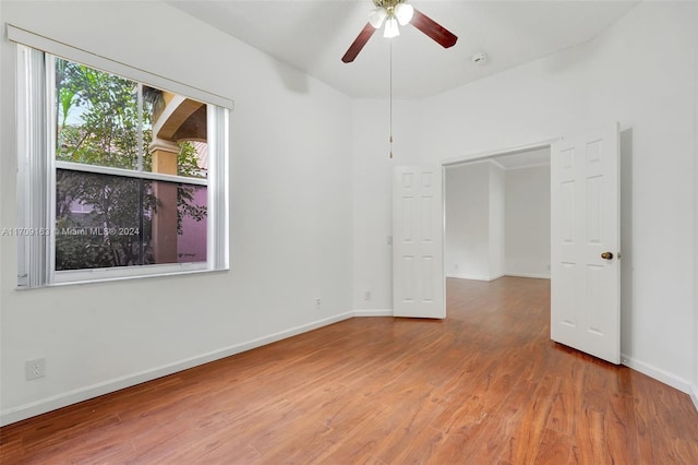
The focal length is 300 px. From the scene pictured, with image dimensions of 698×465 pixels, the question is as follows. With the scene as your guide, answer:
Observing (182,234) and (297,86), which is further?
(297,86)

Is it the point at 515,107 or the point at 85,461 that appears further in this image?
the point at 515,107

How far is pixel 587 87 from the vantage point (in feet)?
9.62

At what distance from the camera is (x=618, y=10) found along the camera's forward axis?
255 cm

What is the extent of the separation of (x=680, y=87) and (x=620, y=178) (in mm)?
726

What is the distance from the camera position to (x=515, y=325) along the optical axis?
12.1 ft

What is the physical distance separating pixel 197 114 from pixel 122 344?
2.02 m

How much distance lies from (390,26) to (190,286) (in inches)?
103

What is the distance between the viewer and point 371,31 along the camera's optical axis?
214cm

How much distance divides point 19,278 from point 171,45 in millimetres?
2032

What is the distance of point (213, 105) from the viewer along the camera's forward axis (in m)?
2.77

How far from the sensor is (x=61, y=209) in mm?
2049

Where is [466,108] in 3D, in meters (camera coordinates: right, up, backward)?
(1.52, 1.60, -3.89)

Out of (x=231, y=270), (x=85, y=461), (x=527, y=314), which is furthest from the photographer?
(x=527, y=314)

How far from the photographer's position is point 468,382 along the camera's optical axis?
2312mm

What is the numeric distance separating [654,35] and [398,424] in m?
3.51

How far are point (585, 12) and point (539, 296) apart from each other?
4335mm

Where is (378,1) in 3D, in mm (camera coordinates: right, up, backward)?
(212, 1632, -2123)

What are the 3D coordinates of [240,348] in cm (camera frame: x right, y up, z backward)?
(-106, -113, -292)

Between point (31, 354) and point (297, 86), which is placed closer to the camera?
point (31, 354)

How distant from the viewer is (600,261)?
2.69 meters

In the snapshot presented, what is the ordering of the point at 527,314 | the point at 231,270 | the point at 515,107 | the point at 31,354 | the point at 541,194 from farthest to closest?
the point at 541,194
the point at 527,314
the point at 515,107
the point at 231,270
the point at 31,354

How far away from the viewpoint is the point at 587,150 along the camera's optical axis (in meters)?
2.79
